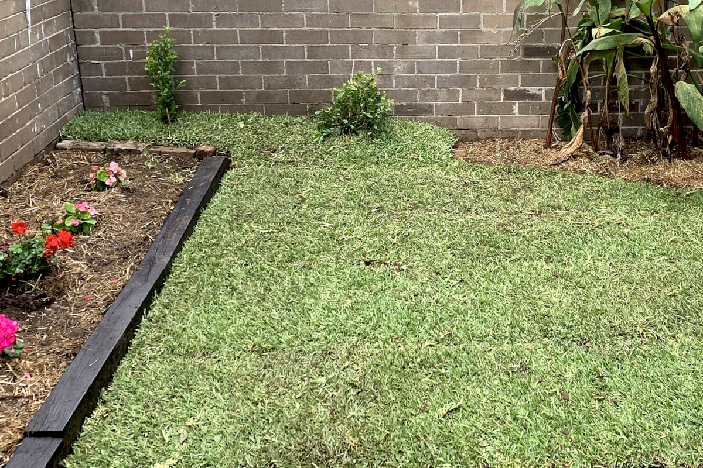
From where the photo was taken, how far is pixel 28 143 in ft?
14.4

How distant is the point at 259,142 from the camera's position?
4.87 meters

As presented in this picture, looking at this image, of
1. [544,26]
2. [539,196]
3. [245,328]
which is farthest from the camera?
[544,26]

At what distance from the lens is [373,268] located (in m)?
3.32

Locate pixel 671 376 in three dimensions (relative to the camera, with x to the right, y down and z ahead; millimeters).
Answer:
(1171, 522, 2494)

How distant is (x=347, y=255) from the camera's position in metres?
3.45

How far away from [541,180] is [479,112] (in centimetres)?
108

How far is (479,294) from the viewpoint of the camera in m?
3.07

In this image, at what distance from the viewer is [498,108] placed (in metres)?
5.31

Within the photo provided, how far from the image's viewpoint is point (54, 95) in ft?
15.7

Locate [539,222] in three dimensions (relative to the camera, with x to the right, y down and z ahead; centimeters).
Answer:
(105, -6, 381)

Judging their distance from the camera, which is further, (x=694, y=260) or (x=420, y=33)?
(x=420, y=33)

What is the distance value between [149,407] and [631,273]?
224 cm

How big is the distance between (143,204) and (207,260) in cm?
81

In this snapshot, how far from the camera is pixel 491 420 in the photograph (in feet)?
7.52

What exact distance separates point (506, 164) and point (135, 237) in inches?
103

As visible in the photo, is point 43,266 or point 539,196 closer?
point 43,266

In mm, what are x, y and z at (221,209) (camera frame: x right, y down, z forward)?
(-759, -146, 3988)

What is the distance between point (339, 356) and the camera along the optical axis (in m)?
2.65

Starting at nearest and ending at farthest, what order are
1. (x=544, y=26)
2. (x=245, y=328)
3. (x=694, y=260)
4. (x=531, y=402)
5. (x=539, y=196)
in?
(x=531, y=402), (x=245, y=328), (x=694, y=260), (x=539, y=196), (x=544, y=26)

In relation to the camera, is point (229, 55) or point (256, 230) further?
point (229, 55)

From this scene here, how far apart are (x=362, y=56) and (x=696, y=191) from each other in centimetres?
251

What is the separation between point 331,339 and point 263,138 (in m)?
2.48
